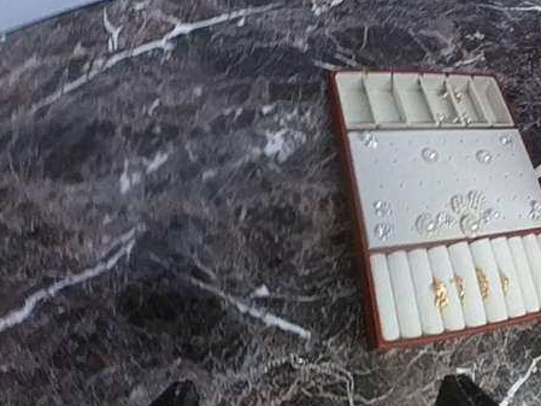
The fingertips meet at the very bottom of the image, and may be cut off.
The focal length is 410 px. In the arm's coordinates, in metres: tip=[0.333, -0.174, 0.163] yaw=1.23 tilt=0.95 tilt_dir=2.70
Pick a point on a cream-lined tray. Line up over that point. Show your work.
Cream-lined tray: pixel (462, 256)
Going straight down, the gripper lands at: (286, 401)
Offset right in the picture ≈ 0.111 m
Offset up in the picture ≈ 0.086 m
Picture right, in the arm's axes = (cos(yaw), sin(yaw)) = (cos(1.23), sin(1.23)) = (0.334, 0.942)
Picture up, in the arm's axes = (-sin(yaw), cos(yaw)) = (-0.942, 0.334)
Move = offset right · picture right + offset up · picture up = 0.111 · (0.334, 0.942) + 0.086 · (-0.942, 0.334) = (-0.044, 0.133) m
Goal = tip + move = (0.333, -0.174) + (-0.044, 0.133) = (0.289, -0.041) m
Length of the move = √((-0.044)² + 0.133²) = 0.140 m
Lined up before the move (within 0.02 m)? 0.140 ≥ 0.02, so no
